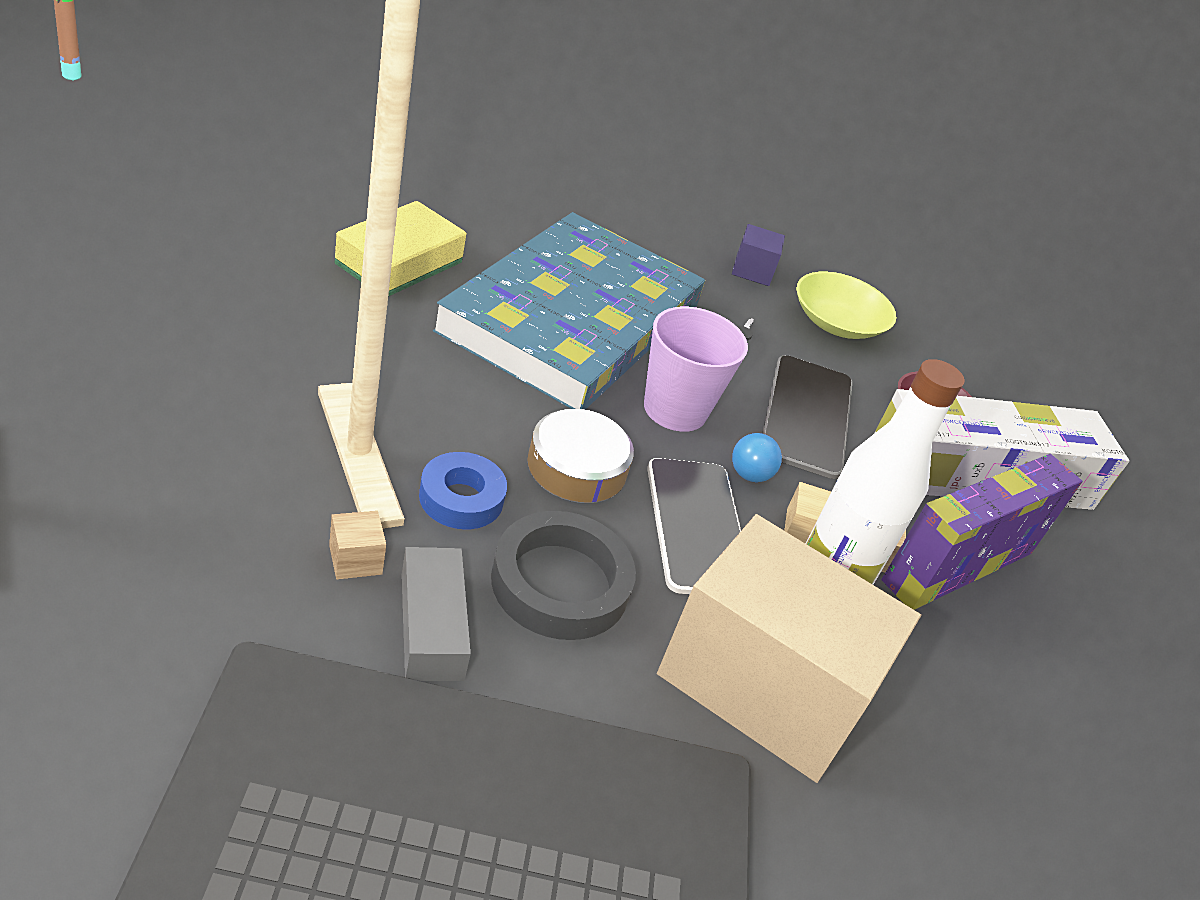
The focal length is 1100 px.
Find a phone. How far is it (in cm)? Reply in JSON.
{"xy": [809, 415], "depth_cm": 104.0}
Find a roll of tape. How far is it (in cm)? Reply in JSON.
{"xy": [460, 505], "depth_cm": 84.0}
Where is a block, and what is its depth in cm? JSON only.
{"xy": [758, 255], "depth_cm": 119.0}
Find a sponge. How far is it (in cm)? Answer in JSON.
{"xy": [413, 249], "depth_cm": 104.9}
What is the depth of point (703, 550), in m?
0.88
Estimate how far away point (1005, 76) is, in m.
1.90
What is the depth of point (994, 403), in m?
1.02
